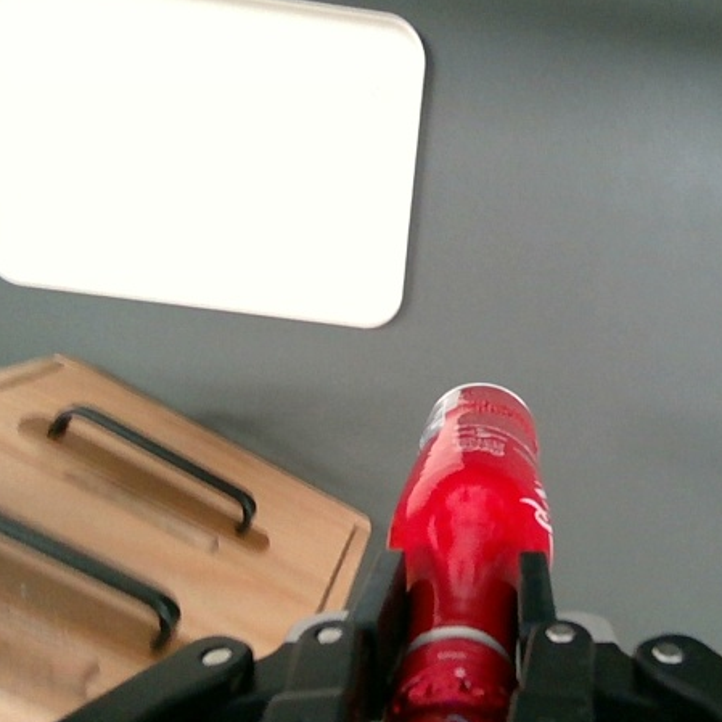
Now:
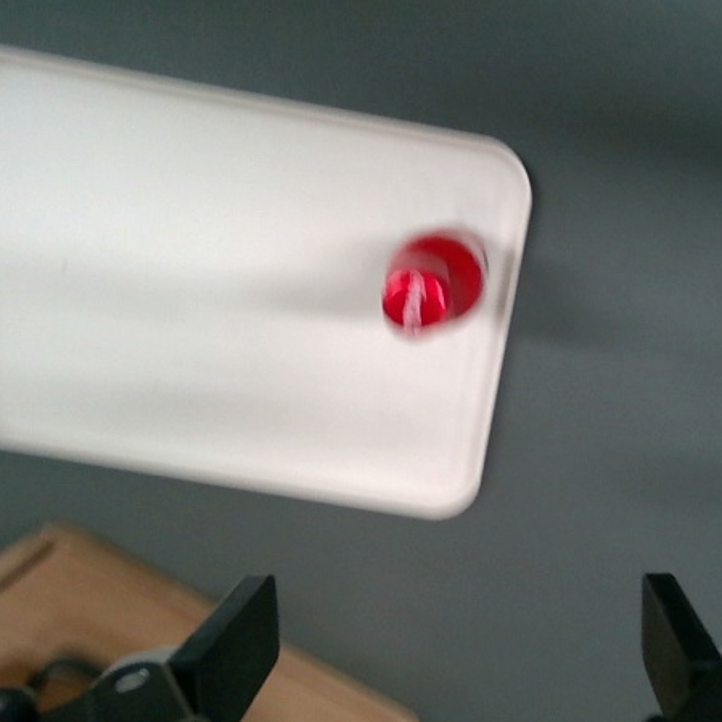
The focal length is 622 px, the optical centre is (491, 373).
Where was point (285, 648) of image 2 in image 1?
[255, 457]
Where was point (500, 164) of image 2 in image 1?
[401, 36]
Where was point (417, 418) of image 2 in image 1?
[350, 249]
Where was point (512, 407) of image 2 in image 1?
[425, 237]
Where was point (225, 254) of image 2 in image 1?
[192, 119]
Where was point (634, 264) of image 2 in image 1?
[511, 113]
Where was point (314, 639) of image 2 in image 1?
[279, 449]
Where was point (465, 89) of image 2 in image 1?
out of view
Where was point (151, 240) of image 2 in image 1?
[133, 110]
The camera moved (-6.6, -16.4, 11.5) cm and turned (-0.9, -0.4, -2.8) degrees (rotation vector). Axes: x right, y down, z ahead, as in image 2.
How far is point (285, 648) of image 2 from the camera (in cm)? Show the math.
In image 1: (255, 457)
Lens distortion: small
With the camera's turn undone = (255, 457) rotated by (0.9, 0.4, 2.8) degrees = (257, 435)
Shift in y = 435 - 648 = -213 px
Pixels from centre = 435 - 373 = 62 px
Depth = (focal length * move down - pixels from centre * move ahead) / shift = (622 * (-16.4) - 62 * 11.5) / (-213) = (-10200.8 - 713) / (-213) = -10913.8 / (-213) = 51.2 cm
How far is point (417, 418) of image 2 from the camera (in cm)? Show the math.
In image 1: (350, 249)
Lens distortion: small
With the camera's turn undone = (350, 249) rotated by (0.9, 0.4, 2.8) degrees = (361, 232)
Shift in y = 232 - 418 = -186 px
Pixels from centre = 232 - 373 = -141 px
Depth = (focal length * move down - pixels from centre * move ahead) / shift = (622 * (-16.4) - (-141) * 11.5) / (-186) = (-10200.8 - (-1621.5)) / (-186) = -8579.3 / (-186) = 46.1 cm
